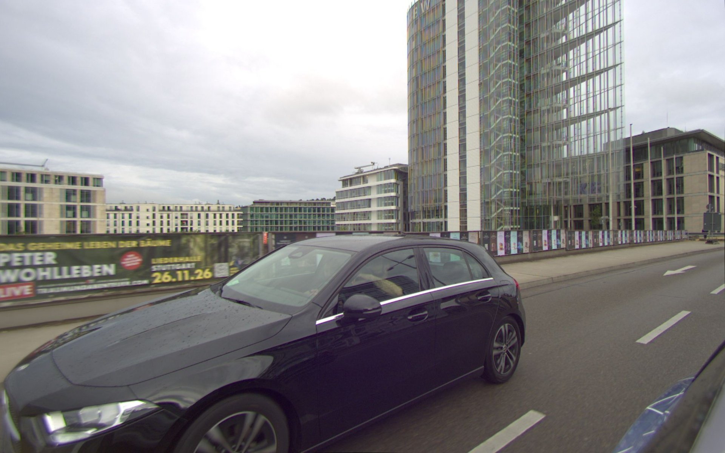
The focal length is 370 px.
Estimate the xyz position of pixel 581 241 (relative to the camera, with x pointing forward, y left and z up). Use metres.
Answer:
(18.81, -11.23, -0.95)

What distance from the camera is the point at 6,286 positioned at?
4.80m

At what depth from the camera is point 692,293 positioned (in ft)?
27.8

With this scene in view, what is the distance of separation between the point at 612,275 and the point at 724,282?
255 centimetres

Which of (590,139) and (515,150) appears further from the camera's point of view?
(515,150)

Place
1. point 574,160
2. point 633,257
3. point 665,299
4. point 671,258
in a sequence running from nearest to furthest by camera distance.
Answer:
point 665,299, point 633,257, point 671,258, point 574,160

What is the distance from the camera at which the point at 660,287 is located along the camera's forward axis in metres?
9.32

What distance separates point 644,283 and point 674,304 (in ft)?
9.35

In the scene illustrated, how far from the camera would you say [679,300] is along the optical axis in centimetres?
770

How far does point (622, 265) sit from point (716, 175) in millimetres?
78037

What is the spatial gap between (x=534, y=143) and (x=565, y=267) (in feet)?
244

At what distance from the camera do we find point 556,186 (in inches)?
3036

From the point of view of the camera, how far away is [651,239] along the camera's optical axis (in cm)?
2938

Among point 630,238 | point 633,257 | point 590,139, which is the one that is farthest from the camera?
point 590,139

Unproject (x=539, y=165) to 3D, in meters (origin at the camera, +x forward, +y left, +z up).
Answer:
(77.87, -37.77, 11.31)

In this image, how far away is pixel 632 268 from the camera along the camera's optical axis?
13.6 meters

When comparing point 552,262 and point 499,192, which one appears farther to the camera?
point 499,192

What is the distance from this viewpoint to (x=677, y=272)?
481 inches

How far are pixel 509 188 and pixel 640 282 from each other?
70.4 metres

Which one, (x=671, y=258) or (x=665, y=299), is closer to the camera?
(x=665, y=299)

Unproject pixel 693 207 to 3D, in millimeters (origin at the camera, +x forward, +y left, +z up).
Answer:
(68373, -61179, 2538)

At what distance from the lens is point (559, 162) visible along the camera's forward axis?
77082mm

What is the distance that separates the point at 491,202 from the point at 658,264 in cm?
6633
